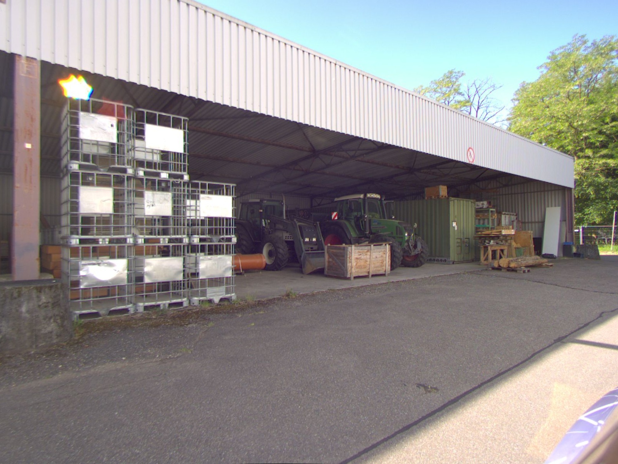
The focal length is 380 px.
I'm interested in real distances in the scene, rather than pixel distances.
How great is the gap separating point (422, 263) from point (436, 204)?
11.9 ft

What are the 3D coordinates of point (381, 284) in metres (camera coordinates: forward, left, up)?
(10.35, -1.92, -1.34)

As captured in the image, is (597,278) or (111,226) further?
(597,278)

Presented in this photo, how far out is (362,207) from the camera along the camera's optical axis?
51.1 feet

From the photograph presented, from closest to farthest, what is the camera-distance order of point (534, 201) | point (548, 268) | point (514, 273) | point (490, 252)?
point (514, 273) < point (548, 268) < point (490, 252) < point (534, 201)

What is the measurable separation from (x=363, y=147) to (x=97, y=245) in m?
12.8

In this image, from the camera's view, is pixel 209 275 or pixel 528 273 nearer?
pixel 209 275

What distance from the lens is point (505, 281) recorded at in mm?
11400

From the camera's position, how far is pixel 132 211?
24.6 feet

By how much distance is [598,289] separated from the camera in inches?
391

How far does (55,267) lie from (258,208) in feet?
28.7

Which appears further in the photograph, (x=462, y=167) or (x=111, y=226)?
(x=462, y=167)

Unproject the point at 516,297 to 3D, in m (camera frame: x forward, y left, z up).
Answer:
(8.57, -4.45, -1.34)

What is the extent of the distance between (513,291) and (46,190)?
62.8 ft

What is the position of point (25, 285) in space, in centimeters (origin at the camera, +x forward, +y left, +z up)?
(450, 348, -63)

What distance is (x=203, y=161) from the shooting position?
58.4ft

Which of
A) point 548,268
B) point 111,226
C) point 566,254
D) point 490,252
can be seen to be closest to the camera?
point 111,226

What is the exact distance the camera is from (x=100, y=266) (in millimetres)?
6007

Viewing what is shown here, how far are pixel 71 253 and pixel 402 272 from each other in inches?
397

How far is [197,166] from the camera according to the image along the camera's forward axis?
18.6 m

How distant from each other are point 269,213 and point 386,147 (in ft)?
20.7

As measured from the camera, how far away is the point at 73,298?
7009 mm

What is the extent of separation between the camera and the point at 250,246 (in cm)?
1547
